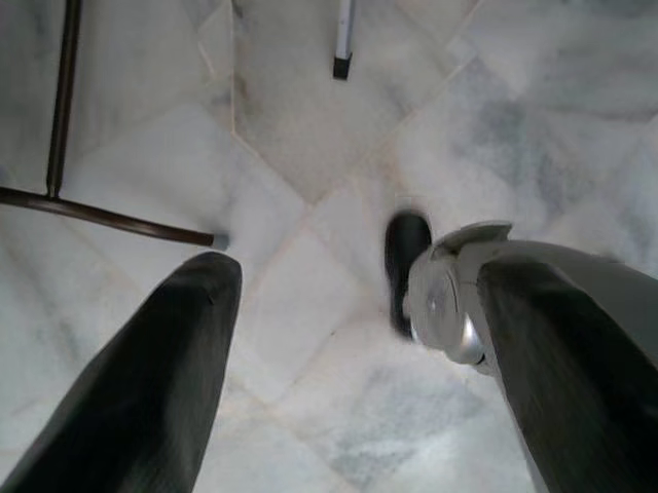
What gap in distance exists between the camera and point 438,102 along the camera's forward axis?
607 millimetres

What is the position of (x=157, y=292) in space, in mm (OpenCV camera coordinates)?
(-33, 9, 77)

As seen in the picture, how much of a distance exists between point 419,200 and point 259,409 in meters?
0.40

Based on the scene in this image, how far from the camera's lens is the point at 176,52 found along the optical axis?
2.016ft

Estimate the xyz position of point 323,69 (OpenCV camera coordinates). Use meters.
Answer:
(-0.016, -0.255, 0.608)

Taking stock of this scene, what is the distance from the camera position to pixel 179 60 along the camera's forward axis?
615 mm

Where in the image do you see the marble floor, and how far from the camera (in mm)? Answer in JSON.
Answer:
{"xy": [338, 154], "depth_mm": 616}

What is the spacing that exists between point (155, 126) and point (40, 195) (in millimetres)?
189

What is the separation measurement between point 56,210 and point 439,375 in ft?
1.86

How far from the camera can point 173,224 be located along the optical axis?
24.85 inches

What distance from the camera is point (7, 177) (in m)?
0.63

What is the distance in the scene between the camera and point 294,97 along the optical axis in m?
0.61

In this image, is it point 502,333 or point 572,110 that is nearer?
point 502,333

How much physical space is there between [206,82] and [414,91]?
0.31 m

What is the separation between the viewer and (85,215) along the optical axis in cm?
52.0

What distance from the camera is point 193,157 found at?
623mm

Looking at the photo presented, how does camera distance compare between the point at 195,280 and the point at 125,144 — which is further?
the point at 125,144
